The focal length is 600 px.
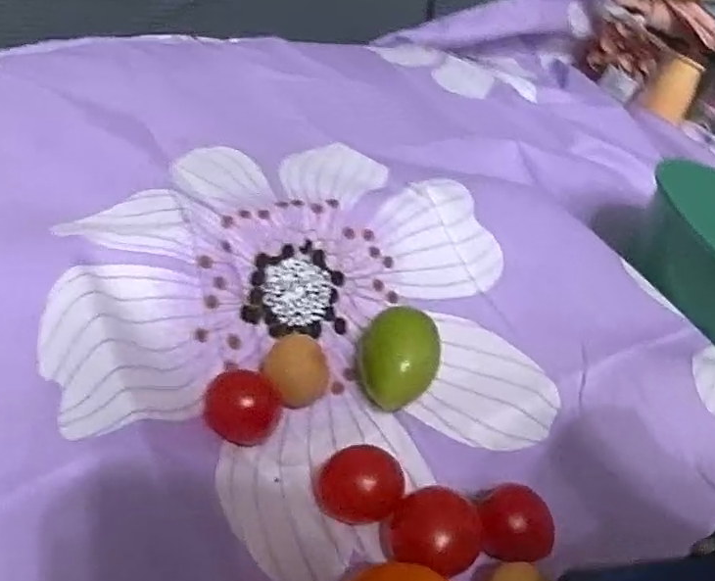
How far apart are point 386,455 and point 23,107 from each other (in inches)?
13.22

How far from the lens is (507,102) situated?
0.550m

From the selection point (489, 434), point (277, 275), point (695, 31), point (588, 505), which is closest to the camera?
point (588, 505)

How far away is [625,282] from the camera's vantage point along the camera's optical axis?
0.314m

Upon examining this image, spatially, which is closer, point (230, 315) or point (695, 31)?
point (230, 315)

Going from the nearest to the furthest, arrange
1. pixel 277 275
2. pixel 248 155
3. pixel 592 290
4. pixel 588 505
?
pixel 588 505 < pixel 277 275 < pixel 592 290 < pixel 248 155

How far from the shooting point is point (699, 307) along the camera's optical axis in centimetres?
29.4

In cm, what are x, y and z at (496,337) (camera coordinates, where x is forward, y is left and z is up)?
(28.2, -6.6, -2.2)

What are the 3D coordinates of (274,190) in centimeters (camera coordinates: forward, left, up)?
(29.9, 4.2, 5.1)

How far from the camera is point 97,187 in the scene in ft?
0.972

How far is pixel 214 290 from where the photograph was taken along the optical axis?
246 mm

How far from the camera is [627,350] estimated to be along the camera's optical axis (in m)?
0.278

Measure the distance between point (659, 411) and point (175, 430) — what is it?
0.214 metres

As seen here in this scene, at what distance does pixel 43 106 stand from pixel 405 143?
10.03 inches

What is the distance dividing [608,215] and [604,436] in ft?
0.817

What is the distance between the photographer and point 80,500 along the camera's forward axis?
0.156 m

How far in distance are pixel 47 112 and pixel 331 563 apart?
1.085 ft

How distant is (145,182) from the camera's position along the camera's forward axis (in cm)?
29.1

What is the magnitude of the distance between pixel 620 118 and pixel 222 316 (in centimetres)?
53.4

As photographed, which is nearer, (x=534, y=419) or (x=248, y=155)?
(x=534, y=419)

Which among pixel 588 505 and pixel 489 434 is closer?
pixel 588 505

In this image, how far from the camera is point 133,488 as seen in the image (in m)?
0.159

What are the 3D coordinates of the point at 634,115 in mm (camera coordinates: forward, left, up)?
(748, -360, 259)
